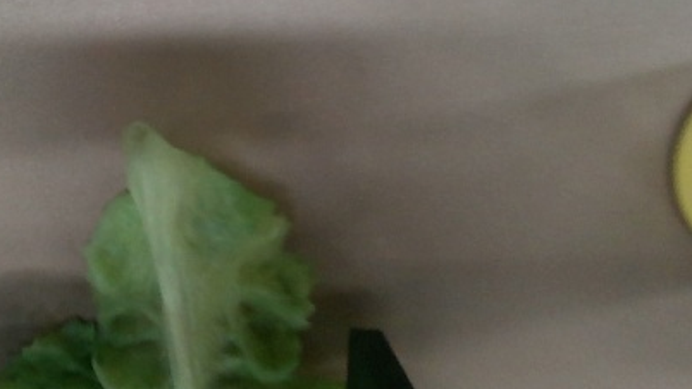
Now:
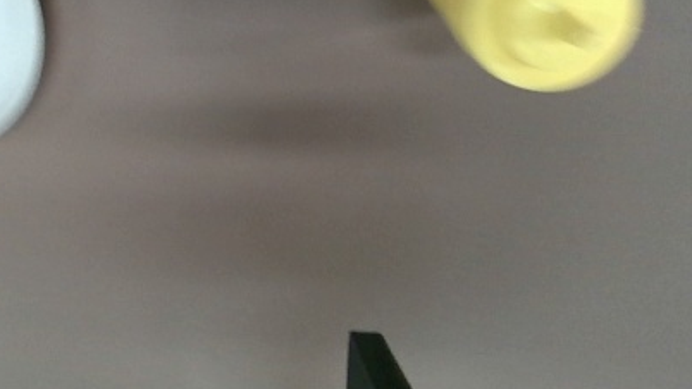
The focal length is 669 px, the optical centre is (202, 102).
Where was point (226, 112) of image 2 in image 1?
out of view
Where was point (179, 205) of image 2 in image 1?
out of view
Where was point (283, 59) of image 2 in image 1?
out of view
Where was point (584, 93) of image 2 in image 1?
out of view
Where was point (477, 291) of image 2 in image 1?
out of view
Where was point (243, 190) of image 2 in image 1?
out of view
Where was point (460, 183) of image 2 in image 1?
out of view
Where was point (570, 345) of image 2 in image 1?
out of view
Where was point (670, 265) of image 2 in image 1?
out of view
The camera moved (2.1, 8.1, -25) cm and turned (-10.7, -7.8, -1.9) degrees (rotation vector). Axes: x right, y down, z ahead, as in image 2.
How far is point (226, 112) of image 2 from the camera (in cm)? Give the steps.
In image 1: out of view, so can't triangulate
Estimated depth ≈ 46.9 cm
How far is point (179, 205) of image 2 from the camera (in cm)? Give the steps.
In image 1: out of view, so can't triangulate
Estimated depth ≈ 50.2 cm
